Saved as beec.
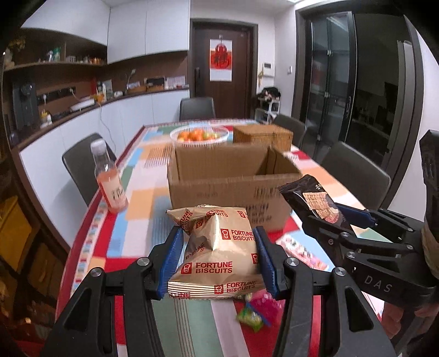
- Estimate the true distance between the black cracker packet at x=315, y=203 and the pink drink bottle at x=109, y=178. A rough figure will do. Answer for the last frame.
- Approximately 0.41 metres
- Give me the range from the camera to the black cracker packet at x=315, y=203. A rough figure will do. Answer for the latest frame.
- Approximately 0.15 metres
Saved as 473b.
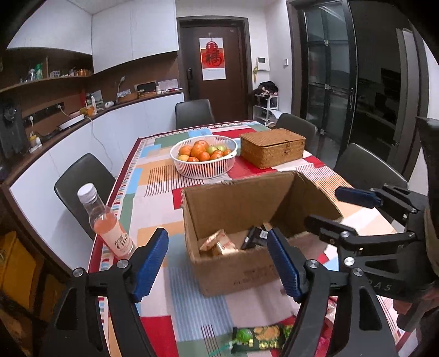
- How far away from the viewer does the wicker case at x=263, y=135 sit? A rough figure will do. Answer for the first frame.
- Approximately 0.65 metres
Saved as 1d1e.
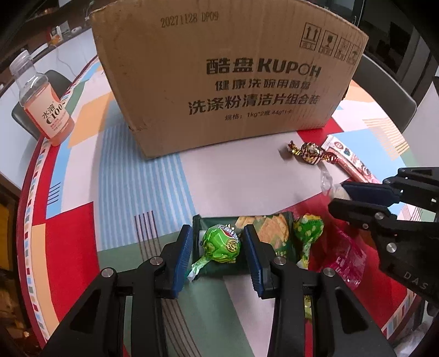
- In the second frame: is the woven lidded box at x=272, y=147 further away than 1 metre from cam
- Nope
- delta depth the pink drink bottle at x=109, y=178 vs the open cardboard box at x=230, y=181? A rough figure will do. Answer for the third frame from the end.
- Approximately 0.09 metres
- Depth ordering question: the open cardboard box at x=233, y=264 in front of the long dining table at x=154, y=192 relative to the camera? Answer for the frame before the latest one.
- Yep
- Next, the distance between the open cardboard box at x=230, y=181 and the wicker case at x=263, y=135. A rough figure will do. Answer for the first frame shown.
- Approximately 0.48 metres
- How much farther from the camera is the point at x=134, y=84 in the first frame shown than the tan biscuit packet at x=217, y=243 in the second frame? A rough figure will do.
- 1.44 metres
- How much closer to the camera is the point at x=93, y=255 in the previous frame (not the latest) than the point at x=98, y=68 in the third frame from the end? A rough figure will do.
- 1.02 metres
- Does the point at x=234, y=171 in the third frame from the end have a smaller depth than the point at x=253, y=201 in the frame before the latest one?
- Nope
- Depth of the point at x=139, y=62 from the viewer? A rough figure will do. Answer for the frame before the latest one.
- Approximately 1.50 metres
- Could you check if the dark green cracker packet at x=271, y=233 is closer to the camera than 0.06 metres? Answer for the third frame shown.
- Nope
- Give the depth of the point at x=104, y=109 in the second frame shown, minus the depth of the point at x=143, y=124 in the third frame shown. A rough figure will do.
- 1.38 metres
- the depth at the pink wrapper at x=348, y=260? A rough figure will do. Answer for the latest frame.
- Approximately 0.09 metres
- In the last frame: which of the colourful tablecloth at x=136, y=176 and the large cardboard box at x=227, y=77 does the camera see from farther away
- The colourful tablecloth
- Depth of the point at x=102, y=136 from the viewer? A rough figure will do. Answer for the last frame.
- Approximately 0.19 metres
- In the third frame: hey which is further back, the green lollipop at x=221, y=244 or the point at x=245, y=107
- The point at x=245, y=107
